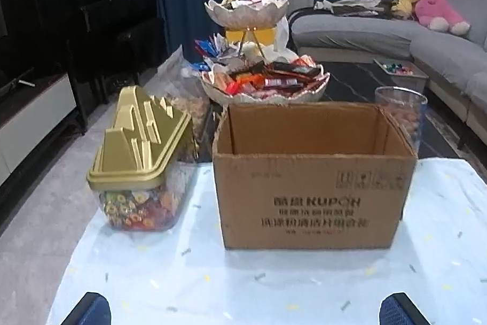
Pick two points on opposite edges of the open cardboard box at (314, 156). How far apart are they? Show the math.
True size ≈ 20.9 cm
Edge pixels: (314, 101), (314, 249)
Apparent size = 249 - 101 = 148 px
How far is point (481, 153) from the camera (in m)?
1.266
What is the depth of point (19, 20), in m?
1.294
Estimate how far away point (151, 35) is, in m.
2.200
